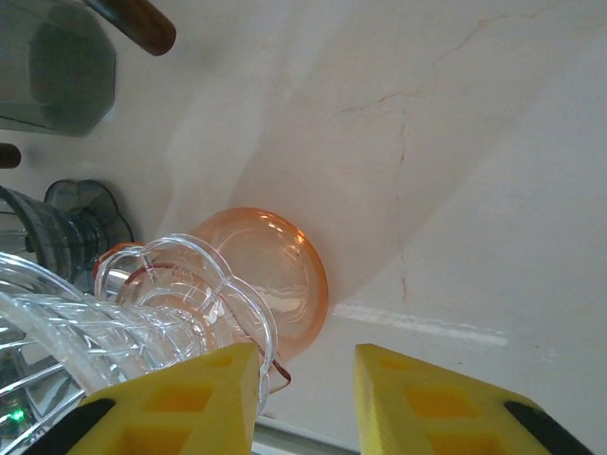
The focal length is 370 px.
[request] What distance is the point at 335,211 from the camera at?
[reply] Somewhere near 22.8 cm.
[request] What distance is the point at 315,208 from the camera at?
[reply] Somewhere near 23.2 cm.
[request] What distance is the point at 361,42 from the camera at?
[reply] Somewhere near 20.6 cm.
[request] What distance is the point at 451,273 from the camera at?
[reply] Somewhere near 21.2 cm.
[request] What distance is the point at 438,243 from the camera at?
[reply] Somewhere near 21.2 cm.
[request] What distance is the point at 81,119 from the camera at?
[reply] Somewhere near 26.2 cm.
